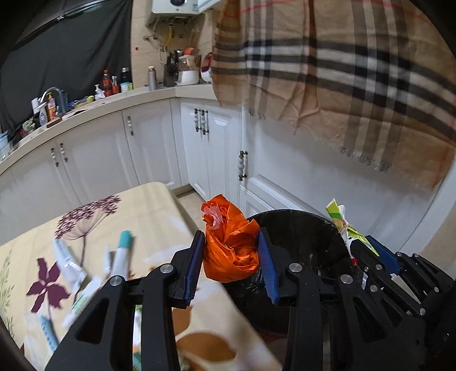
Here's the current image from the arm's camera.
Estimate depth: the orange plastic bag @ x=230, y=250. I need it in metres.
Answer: ~0.099 m
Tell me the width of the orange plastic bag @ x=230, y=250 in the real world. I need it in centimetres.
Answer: ~3.2 cm
